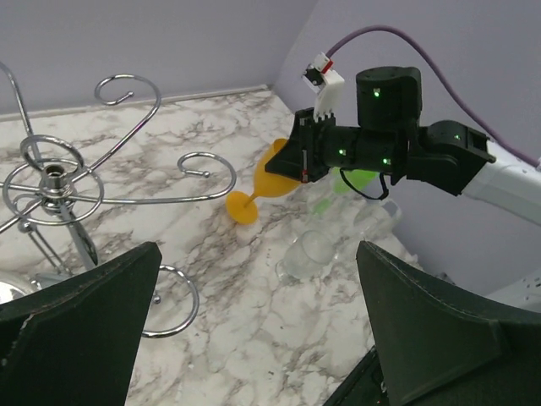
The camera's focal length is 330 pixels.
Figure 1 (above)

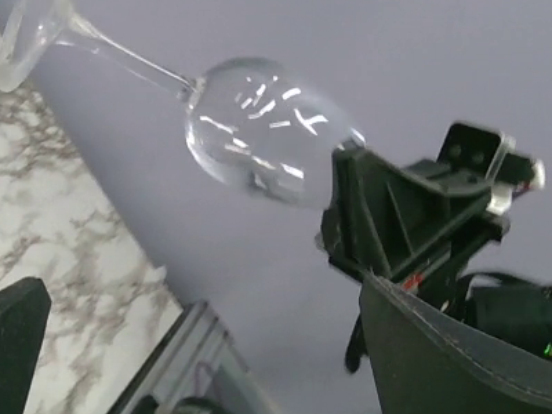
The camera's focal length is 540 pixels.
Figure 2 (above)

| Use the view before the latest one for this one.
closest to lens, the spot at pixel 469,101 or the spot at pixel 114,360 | The spot at pixel 114,360 |
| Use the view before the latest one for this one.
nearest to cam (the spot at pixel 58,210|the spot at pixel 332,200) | The spot at pixel 58,210 |
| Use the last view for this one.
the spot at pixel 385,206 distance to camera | 12 inches |
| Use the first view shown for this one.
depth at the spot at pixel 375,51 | 32 inches |
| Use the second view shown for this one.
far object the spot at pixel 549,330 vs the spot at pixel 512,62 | The spot at pixel 512,62 |
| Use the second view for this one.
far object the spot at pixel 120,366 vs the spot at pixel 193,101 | The spot at pixel 120,366 |
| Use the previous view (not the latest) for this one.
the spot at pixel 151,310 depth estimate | 20 inches |
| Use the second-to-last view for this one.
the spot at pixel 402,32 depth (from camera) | 29 inches |
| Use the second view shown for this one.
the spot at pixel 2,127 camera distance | 25 inches |
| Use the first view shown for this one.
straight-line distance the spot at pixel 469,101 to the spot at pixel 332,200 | 15 inches |
